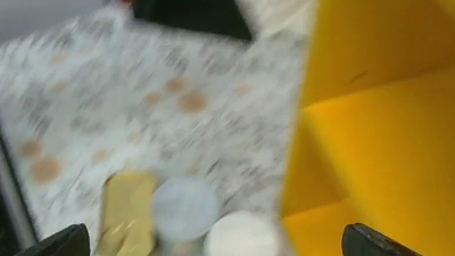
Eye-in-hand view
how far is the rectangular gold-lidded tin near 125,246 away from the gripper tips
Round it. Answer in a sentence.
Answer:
The straight-line distance between the gripper tips and the rectangular gold-lidded tin near 125,246 is 29 centimetres.
